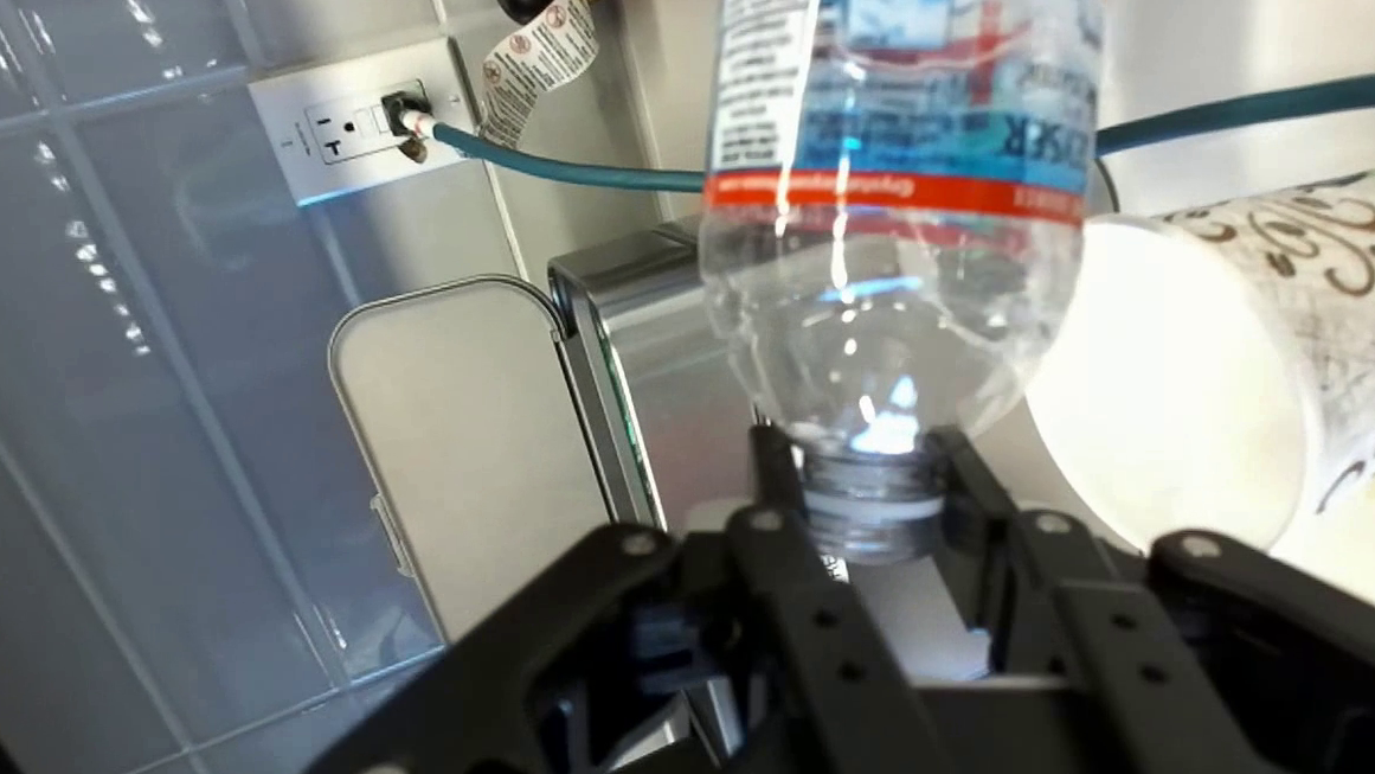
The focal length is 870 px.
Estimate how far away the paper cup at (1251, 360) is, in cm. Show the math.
Real size ≈ 7.3 cm
Edge pixels: (1225, 205), (1282, 534)
Size in the image = √((1282 - 1225)² + (534 - 205)²) = 334 px
Distance = focal length · real size / size in the image = 870 · 7.3 / 334 = 19.0 cm
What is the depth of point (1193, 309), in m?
0.185
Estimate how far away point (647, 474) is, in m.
0.307
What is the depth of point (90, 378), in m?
0.491
